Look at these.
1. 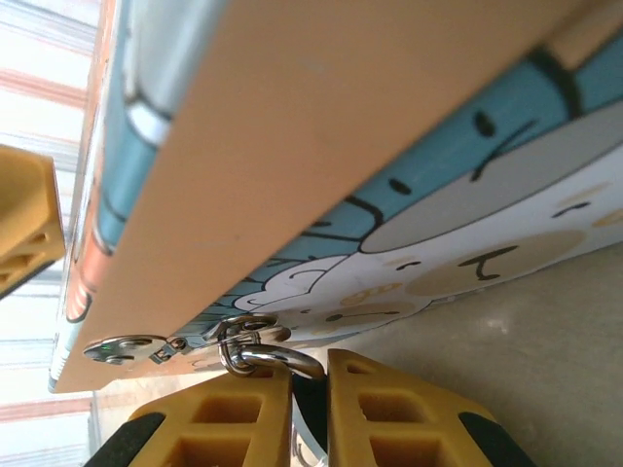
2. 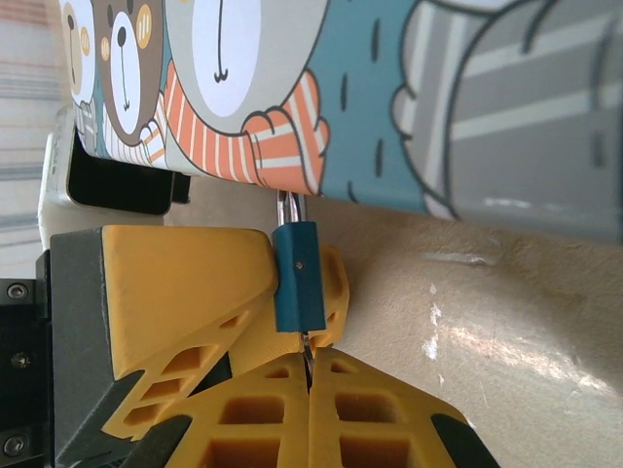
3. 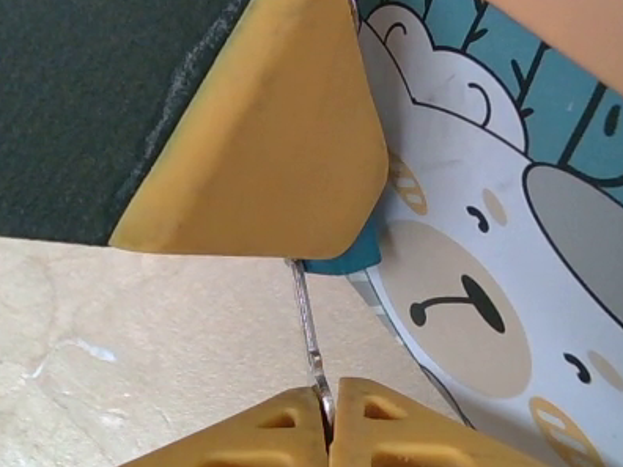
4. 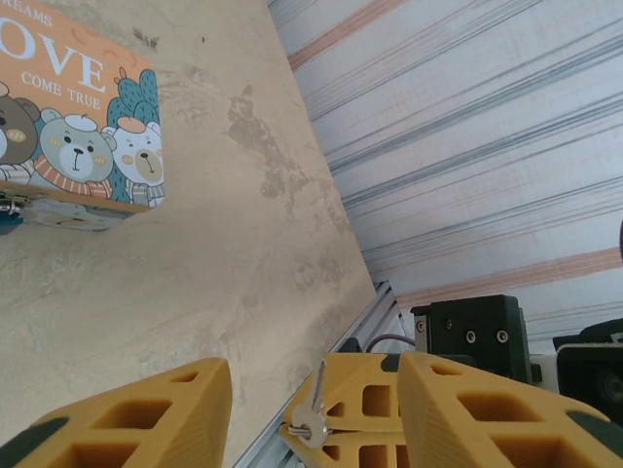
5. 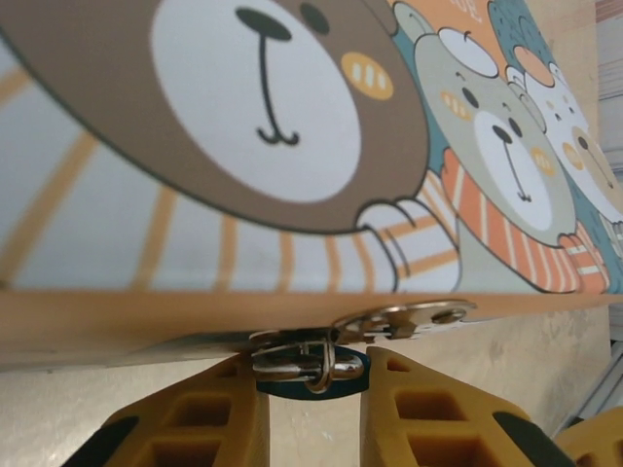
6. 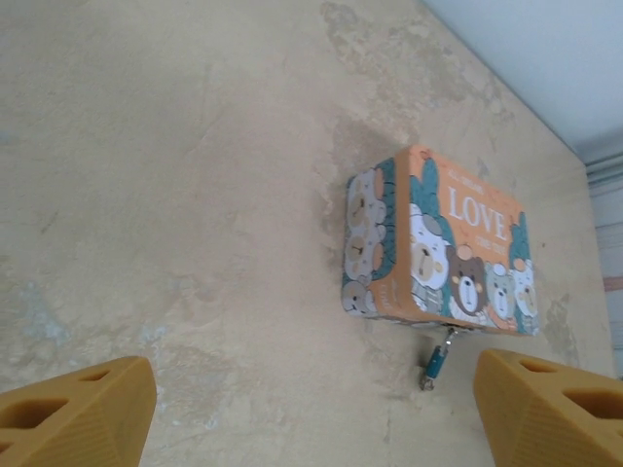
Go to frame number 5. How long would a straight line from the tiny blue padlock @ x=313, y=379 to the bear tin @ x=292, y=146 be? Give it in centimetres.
~5.0cm
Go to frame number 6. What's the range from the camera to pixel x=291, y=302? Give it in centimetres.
It's 27.7cm away.
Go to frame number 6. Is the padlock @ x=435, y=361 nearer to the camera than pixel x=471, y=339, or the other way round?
The nearer one is the padlock @ x=435, y=361.
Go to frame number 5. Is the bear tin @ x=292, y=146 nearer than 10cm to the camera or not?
Yes
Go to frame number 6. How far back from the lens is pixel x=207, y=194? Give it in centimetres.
Approximately 25.7cm.
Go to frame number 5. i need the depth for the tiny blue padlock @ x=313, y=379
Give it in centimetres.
The camera is 7.5cm from the tiny blue padlock @ x=313, y=379.
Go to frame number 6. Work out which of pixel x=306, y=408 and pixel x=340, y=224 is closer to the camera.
The nearer one is pixel x=306, y=408.
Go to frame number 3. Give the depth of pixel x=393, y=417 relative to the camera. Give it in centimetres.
Close to 8.3cm.
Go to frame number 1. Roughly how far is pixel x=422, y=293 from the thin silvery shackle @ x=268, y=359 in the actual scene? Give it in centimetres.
My estimate is 3.6cm.
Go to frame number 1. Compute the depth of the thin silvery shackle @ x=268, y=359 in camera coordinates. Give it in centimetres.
Approximately 8.2cm.
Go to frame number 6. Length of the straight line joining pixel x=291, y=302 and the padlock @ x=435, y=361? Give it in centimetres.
Roughly 14.7cm in a straight line.
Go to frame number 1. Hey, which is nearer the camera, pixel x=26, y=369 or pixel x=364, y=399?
Should be pixel x=364, y=399.
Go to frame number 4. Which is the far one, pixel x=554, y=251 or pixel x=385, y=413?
The more distant is pixel x=554, y=251.
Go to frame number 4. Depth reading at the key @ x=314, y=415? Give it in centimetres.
About 12.5cm from the camera.
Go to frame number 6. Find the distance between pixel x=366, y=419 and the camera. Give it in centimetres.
The depth is 29.2cm.
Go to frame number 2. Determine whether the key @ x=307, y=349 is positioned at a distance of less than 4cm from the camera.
No
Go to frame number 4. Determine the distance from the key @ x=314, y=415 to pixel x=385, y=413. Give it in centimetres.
Roughly 2.6cm in a straight line.
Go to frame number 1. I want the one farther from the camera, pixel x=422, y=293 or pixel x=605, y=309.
pixel x=422, y=293
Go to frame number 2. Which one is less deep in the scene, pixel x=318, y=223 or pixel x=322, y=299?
Pixel x=322, y=299, I think.
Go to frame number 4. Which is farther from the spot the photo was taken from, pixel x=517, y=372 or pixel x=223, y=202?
Probably pixel x=223, y=202.
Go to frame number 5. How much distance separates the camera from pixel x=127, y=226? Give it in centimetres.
Maybe 3.3cm.
